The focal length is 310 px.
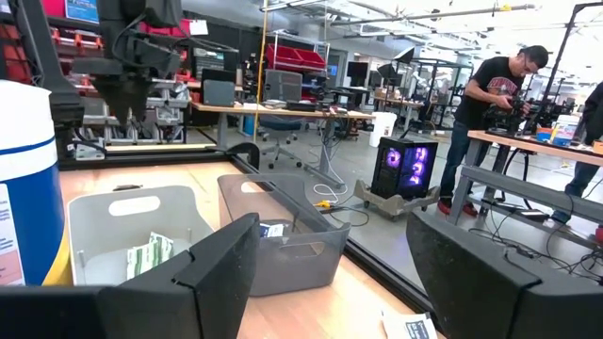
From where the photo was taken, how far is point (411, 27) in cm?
465.9

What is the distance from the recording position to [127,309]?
1.54 inches

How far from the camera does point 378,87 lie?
167.88 inches

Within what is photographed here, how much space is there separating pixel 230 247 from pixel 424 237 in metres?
0.058

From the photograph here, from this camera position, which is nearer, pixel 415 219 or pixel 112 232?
pixel 415 219

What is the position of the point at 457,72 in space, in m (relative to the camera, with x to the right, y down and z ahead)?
(2.253, -1.449, 4.396)

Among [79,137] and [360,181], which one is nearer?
[79,137]

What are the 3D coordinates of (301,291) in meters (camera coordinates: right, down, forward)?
(-0.001, 0.145, 0.366)

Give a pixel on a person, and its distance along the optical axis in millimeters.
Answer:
(487, 102), 2223 millimeters

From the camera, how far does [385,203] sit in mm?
2300

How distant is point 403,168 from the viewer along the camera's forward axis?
2283 millimetres

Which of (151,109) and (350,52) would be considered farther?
(350,52)

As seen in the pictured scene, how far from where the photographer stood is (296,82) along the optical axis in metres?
2.965

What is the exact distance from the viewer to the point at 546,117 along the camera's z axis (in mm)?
1923

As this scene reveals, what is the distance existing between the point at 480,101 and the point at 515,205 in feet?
2.685

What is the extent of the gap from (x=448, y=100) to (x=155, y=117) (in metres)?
3.855

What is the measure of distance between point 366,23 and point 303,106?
2.724 metres

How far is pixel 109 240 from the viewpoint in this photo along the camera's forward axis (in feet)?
1.280
